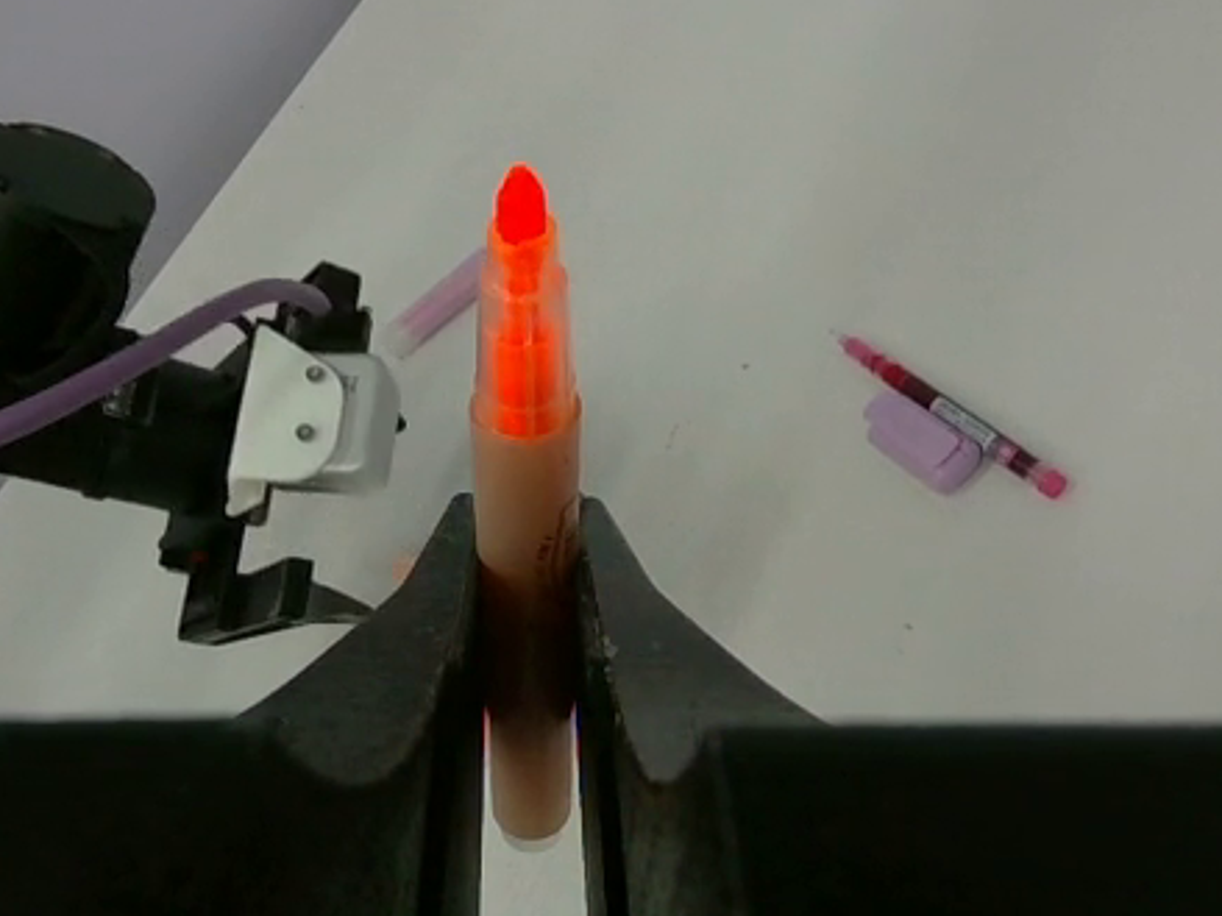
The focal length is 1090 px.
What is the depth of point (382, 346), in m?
0.644
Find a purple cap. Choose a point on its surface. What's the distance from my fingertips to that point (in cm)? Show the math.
Where the fingertips would meet: pixel (529, 522), depth ≈ 14.9 cm
Purple cap: pixel (917, 438), depth ≈ 41.0 cm
Forward = object depth - fingertip depth = 41.0 - 14.9 = 26.1 cm
Right of the fingertips ≈ 14.3 cm
Down from the fingertips ≈ 0.5 cm
Total distance = √(forward² + right² + down²) = √(26.1² + 14.3² + 0.5²) = 29.8 cm
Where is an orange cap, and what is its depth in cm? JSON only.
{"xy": [527, 338], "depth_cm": 10.0}
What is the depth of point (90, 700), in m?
0.606
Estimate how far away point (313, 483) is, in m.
0.343
